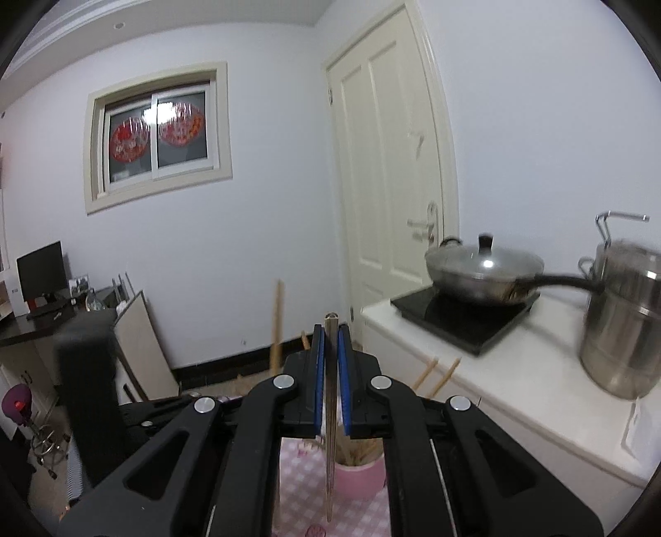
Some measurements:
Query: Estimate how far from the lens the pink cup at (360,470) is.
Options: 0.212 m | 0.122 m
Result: 0.212 m
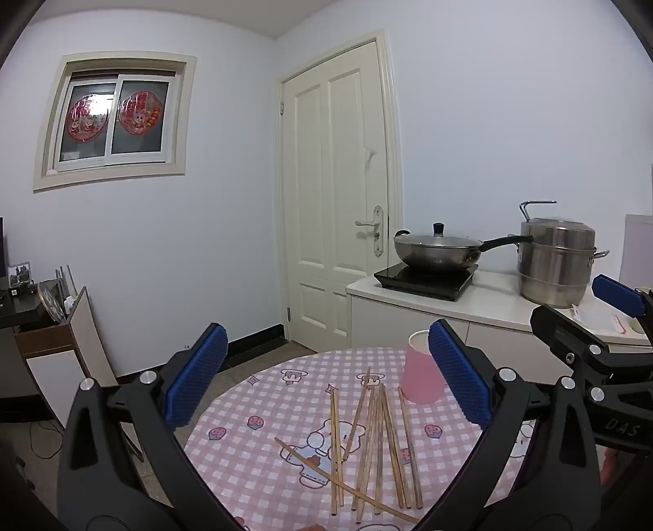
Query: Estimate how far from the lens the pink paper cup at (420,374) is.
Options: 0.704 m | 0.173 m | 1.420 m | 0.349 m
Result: 0.349 m
